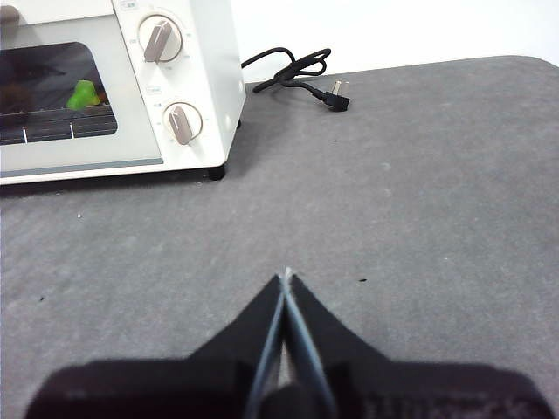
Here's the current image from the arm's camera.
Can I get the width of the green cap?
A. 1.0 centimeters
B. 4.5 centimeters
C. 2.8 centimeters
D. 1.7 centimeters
C. 2.8 centimeters
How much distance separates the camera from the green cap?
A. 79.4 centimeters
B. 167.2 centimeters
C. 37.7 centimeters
C. 37.7 centimeters
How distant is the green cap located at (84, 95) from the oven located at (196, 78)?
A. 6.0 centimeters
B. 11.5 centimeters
B. 11.5 centimeters
